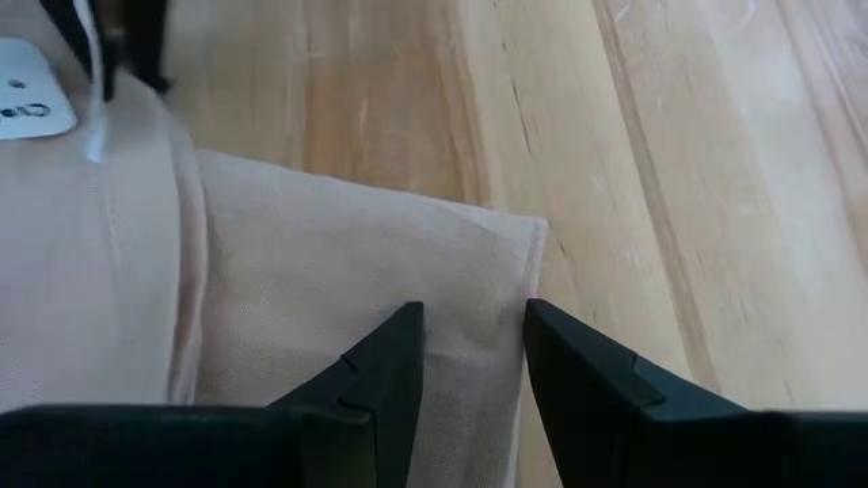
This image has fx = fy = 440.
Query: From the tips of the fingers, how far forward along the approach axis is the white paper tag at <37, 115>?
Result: about 2.8 cm
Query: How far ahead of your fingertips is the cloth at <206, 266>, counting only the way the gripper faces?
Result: about 1.2 cm
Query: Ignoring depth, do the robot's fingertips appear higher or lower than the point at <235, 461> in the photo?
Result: higher
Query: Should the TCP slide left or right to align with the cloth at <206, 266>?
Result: left
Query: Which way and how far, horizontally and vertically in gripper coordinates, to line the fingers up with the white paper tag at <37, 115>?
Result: left by 12.0 cm, then up by 4.9 cm
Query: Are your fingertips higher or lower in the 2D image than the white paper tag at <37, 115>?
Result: lower
